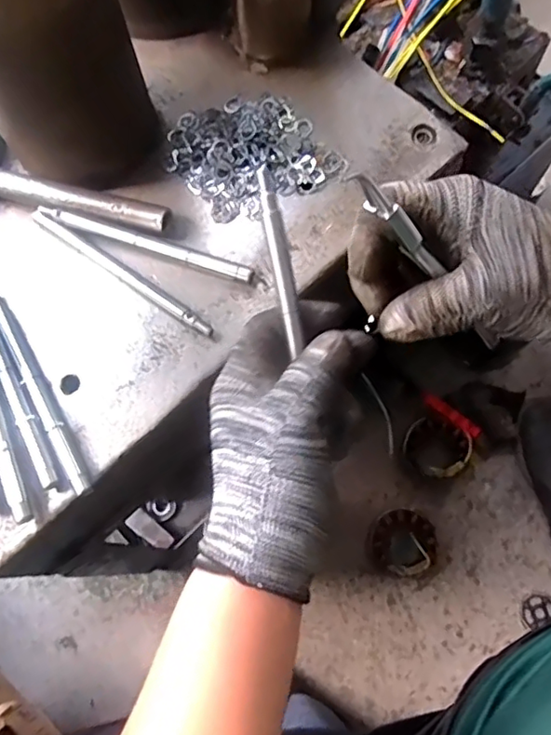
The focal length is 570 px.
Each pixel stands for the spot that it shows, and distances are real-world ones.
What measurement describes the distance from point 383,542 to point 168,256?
1.638 feet

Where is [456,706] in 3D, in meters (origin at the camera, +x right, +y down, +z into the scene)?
(0.128, 0.240, 0.404)

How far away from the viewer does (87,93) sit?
14.09 inches

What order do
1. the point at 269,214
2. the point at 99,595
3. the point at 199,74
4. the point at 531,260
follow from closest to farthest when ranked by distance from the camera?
1. the point at 531,260
2. the point at 269,214
3. the point at 199,74
4. the point at 99,595

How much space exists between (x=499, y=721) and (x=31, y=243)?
44.6 cm

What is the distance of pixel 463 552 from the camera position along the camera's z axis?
763mm

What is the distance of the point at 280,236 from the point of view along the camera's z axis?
12.27 inches

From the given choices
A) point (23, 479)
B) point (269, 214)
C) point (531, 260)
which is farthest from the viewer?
point (23, 479)

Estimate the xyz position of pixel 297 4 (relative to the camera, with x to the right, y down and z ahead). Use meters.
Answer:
(0.017, -0.278, 0.438)

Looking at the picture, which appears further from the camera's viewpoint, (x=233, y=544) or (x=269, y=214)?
(x=269, y=214)

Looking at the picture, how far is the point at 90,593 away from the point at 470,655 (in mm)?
494

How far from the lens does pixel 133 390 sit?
0.390m

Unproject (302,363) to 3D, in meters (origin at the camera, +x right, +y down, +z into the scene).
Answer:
(0.014, -0.002, 0.296)

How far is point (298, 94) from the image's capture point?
46.3cm

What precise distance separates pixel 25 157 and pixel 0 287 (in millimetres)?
98

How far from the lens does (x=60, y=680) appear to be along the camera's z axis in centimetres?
73.7

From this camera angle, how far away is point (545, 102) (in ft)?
2.242

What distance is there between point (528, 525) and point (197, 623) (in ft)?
2.067

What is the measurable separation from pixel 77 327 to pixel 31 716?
0.439 metres

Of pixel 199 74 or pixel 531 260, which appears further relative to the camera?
pixel 199 74

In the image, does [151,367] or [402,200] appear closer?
[402,200]

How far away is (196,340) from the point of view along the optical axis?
0.399 metres

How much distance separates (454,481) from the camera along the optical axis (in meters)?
0.785
